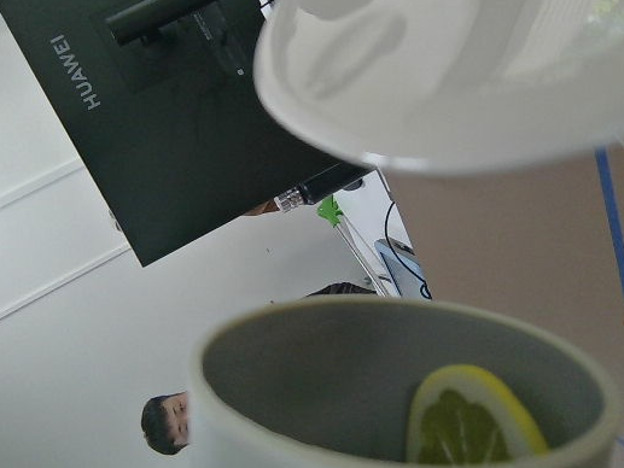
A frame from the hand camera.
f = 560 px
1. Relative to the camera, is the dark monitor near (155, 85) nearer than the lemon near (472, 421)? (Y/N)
N
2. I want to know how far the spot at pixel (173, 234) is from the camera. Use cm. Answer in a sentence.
In this image, the depth of the spot at pixel (173, 234) is roughly 75.9 cm.
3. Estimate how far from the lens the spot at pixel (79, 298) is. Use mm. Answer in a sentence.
Relative to the camera, the spot at pixel (79, 298) sits at a depth of 2593 mm.
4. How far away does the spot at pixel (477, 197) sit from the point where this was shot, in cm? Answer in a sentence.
The spot at pixel (477, 197) appears at a camera distance of 57.0 cm.
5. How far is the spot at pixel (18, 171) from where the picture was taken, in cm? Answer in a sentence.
In camera coordinates, the spot at pixel (18, 171) has a depth of 237.7 cm.
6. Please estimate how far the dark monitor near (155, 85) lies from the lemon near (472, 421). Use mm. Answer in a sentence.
In the real scene, the dark monitor near (155, 85) and the lemon near (472, 421) are separated by 718 mm, point to point.
